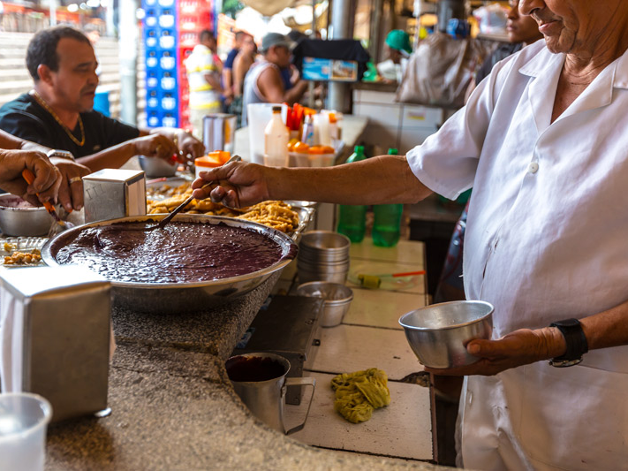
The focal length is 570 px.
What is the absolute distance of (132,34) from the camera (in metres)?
7.65

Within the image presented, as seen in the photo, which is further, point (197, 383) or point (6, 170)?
point (6, 170)

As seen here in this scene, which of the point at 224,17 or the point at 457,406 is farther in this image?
the point at 224,17

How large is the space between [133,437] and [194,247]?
665mm

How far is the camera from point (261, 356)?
5.32ft

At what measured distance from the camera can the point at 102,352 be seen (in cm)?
91

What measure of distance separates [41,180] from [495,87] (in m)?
1.35

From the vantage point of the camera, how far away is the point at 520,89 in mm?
1655

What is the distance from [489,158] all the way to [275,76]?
416cm

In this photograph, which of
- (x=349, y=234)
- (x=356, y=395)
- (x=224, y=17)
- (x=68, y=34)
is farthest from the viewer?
(x=224, y=17)

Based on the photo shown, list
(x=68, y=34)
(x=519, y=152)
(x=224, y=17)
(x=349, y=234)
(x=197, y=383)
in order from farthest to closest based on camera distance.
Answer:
(x=224, y=17) > (x=349, y=234) > (x=68, y=34) > (x=519, y=152) > (x=197, y=383)

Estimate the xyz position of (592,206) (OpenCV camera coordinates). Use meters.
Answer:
(0.65, -0.07, 1.34)

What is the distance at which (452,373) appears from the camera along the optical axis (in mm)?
1326

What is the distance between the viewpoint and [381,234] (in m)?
3.89

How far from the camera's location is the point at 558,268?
4.65ft

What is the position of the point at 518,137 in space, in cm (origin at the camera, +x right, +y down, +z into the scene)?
(56, -27, 156)

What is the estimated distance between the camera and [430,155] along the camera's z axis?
1.78m

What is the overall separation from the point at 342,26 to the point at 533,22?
3.03 m

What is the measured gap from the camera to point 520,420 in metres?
1.59

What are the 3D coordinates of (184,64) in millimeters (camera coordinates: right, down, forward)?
(-2122, -2799, 9255)

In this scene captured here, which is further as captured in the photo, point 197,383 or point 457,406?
point 457,406

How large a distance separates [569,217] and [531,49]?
1.98 feet

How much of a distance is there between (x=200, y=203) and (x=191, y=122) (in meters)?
6.68
